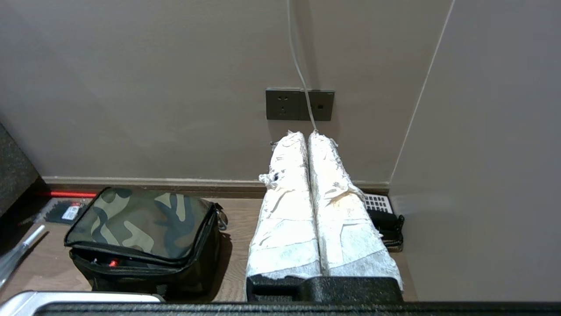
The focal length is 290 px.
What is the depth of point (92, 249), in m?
0.65
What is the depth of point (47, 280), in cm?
77.2
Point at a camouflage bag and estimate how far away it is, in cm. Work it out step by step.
Pixel: (144, 220)
Edge pixels: (66, 234), (220, 250)
Size in pixels = sqrt((220 - 66)^2 + (250 - 234)^2) = 155 px
Real size: about 36.8 cm
Depth = focal length * real size / size in pixels = 290 * 36.8 / 155 = 68.9 cm
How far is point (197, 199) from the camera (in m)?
0.76
